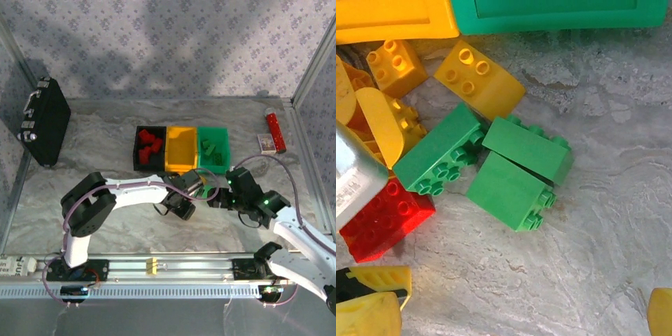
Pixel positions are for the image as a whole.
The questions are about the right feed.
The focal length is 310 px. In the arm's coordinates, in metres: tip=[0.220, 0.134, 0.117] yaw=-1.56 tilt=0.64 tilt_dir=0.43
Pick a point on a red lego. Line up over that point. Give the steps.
Red lego: pixel (387, 221)
Where the gripper would land: (572, 266)
Offset right in the image ≈ -0.122 m
Offset up in the image ≈ 0.030 m
Image right, in the arm's axes = (cos(yaw), sin(yaw)) = (cos(-1.56), sin(-1.56)) = (0.011, -1.000)
Image up, in the arm's axes = (-sin(yaw), cos(yaw)) = (1.000, 0.011)
Move = offset right × image right + offset up × image up = -0.122 × (0.011, -1.000) + 0.030 × (1.000, 0.011) = (0.029, 0.122) m
Goal = tip + move = (0.220, 0.134) + (0.029, 0.122) = (0.249, 0.256) m
Distance to move = √(0.029² + 0.122²) = 0.125 m
Lined up already (within 0.02 m)? 0.125 ≥ 0.02, so no
